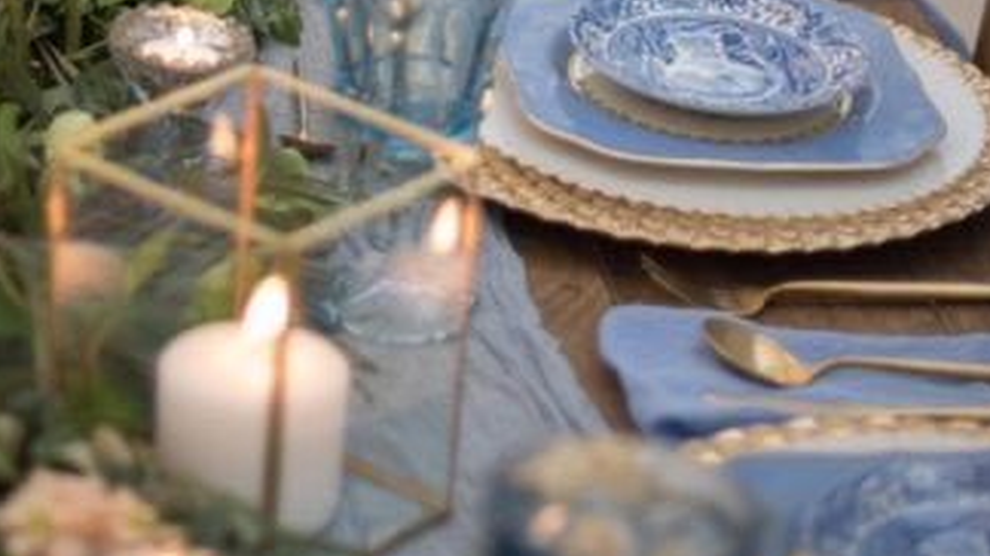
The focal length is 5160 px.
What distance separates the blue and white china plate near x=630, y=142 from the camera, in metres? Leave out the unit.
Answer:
3.01
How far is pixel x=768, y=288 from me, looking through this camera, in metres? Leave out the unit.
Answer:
2.91
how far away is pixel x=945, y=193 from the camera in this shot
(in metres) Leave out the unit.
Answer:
3.01
